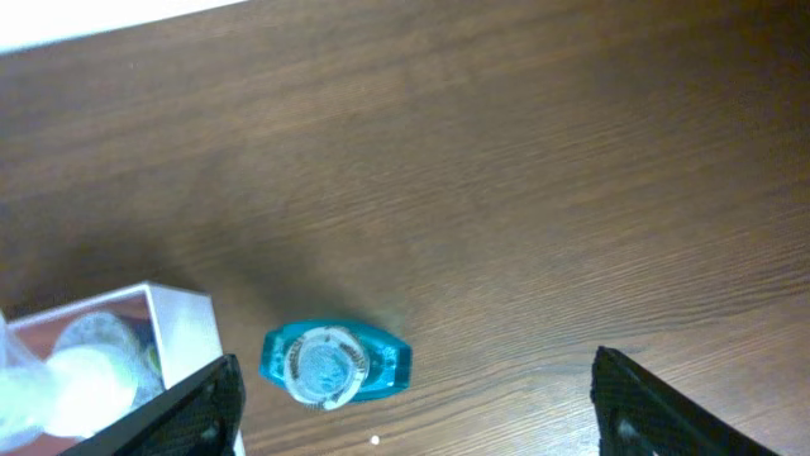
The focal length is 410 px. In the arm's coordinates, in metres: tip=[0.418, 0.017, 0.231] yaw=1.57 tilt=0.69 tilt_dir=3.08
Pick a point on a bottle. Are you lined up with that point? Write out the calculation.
Bottle: pixel (338, 362)
Spot straight below the gripper: (391, 355)
Error right in the picture ≈ -0.021 m
Error up in the picture ≈ -0.001 m
Picture right, in the arm's axes = (cos(yaw), sin(yaw)) = (cos(1.57), sin(1.57)) = (0.001, 1.000)
Picture up, in the arm's axes = (-sin(yaw), cos(yaw)) = (-1.000, 0.001)
Move = error right × picture right + error up × picture up = -0.021 × (0.001, 1.000) + (-0.001) × (-1.000, 0.001) = (0.001, -0.021) m
Goal = tip + move = (0.418, 0.017) + (0.001, -0.021) = (0.419, -0.004) m
Length of the move = √(0.001² + (-0.021)²) = 0.021 m
Lined up (within 0.02 m)? 0.021 ≥ 0.02, so no
